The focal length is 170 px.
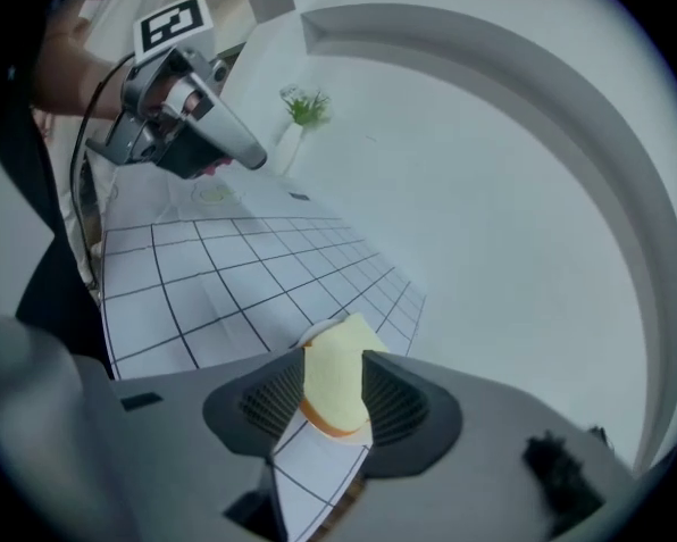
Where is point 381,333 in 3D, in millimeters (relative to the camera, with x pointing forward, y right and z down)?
(287, 74, 109)

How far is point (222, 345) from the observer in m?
0.146

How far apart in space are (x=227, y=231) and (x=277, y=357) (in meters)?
0.253

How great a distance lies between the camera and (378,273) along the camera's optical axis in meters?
0.443

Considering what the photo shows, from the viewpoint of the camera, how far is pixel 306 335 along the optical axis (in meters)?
0.204

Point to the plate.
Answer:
[311, 335]

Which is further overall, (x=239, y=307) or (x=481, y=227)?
(x=481, y=227)

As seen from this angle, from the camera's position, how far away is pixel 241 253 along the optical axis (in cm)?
24.0

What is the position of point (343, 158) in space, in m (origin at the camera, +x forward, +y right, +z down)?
(0.528, 0.020, -0.392)

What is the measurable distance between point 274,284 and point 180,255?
13.7cm

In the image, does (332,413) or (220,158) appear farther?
(332,413)

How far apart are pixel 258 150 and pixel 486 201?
1.697 ft

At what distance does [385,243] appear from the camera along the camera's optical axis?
538 millimetres

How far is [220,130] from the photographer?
0.306 feet

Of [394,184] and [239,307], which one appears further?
[394,184]

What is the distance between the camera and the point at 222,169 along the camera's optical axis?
0.395m

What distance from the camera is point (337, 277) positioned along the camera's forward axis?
33.4cm

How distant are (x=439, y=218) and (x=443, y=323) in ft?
1.068
